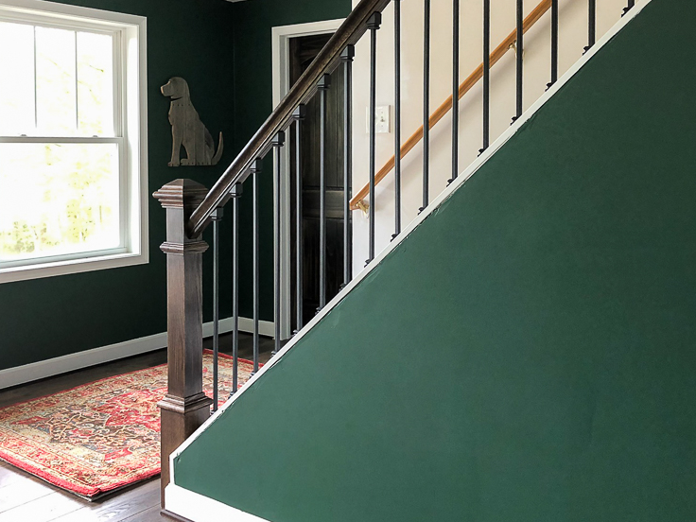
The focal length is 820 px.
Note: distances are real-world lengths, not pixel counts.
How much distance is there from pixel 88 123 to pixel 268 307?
1.76 metres

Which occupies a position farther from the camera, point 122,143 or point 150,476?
point 122,143

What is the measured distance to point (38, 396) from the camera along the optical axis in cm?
416

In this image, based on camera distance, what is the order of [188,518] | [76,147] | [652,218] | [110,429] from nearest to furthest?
[652,218] < [188,518] < [110,429] < [76,147]

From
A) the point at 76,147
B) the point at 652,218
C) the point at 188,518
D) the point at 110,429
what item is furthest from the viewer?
the point at 76,147

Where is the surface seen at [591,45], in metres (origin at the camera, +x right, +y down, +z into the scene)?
(0.55, -0.48, 1.86)

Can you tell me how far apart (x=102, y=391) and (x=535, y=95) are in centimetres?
263

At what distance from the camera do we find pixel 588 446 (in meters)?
1.90

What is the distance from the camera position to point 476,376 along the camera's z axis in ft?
6.69

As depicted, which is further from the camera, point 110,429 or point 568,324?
point 110,429

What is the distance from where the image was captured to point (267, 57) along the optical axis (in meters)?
5.38

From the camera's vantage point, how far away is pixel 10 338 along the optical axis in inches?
170

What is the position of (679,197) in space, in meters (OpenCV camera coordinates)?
(0.69, -0.13, 1.75)

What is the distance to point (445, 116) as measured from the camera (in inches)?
130

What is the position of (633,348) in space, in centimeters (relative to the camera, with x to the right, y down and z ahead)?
(62, 19, 182)

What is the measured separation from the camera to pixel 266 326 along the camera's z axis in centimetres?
560

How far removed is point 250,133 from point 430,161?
2444 millimetres

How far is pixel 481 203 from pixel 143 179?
341 centimetres

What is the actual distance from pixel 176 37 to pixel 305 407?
11.3 feet

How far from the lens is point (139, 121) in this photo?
16.2 ft

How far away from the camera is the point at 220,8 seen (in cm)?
543

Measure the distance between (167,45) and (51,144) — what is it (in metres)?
1.04

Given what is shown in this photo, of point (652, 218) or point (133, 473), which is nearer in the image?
point (652, 218)
